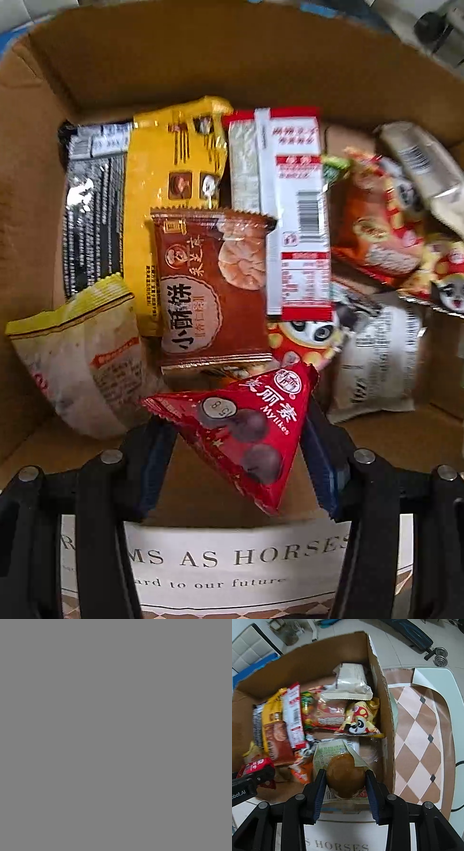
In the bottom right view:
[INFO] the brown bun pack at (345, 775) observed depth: 102 mm
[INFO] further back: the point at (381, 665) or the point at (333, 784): the point at (381, 665)
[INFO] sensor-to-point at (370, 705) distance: 191 mm
